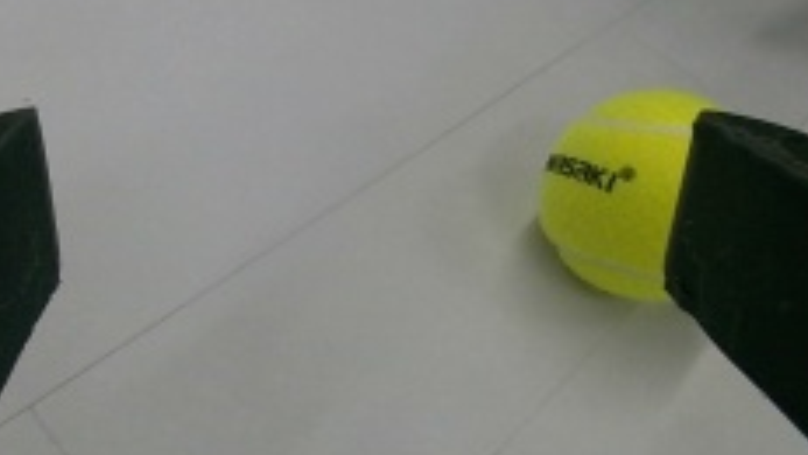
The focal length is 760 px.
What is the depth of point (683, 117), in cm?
22.2
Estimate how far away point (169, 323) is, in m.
0.22
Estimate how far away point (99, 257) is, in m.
0.23
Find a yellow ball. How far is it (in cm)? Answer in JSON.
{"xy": [620, 197], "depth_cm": 21.8}
